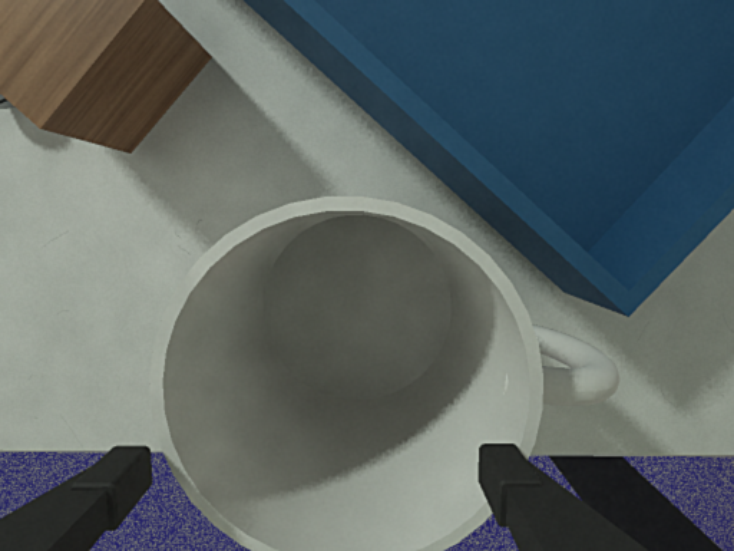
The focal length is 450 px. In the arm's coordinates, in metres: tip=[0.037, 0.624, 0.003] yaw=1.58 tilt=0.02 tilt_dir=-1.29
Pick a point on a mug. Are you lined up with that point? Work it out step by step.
Mug: pixel (351, 378)
Going straight down, the gripper lands at: (341, 344)
Offset right in the image ≈ 0.004 m
Offset up in the image ≈ -0.015 m
Image right, in the arm's axes = (cos(yaw), sin(yaw)) = (cos(1.58), sin(1.58)) = (-0.009, 1.000)
Image up, in the arm's axes = (-sin(yaw), cos(yaw)) = (-1.000, -0.009)
Move = offset right × image right + offset up × image up = 0.004 × (-0.009, 1.000) + (-0.015) × (-1.000, -0.009) = (0.015, 0.004) m
Goal = tip + move = (0.037, 0.624) + (0.015, 0.004) = (0.052, 0.628) m
Distance to move = √(0.015² + 0.004²) = 0.016 m
Lined up (within 0.02 m)? 0.016 < 0.02, so yes
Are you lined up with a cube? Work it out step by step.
Cube: pixel (95, 66)
Going straight down, the gripper lands at: (341, 344)
Offset right in the image ≈ -0.073 m
Offset up in the image ≈ 0.102 m
Image right, in the arm's axes = (cos(yaw), sin(yaw)) = (cos(1.58), sin(1.58)) = (-0.009, 1.000)
Image up, in the arm's axes = (-sin(yaw), cos(yaw)) = (-1.000, -0.009)
Move = offset right × image right + offset up × image up = -0.073 × (-0.009, 1.000) + 0.102 × (-1.000, -0.009) = (-0.101, -0.074) m
Goal = tip + move = (0.037, 0.624) + (-0.101, -0.074) = (-0.064, 0.550) m
Distance to move = √((-0.101)² + (-0.074)²) = 0.125 m
Lined up (within 0.02 m)? 0.125 ≥ 0.02, so no
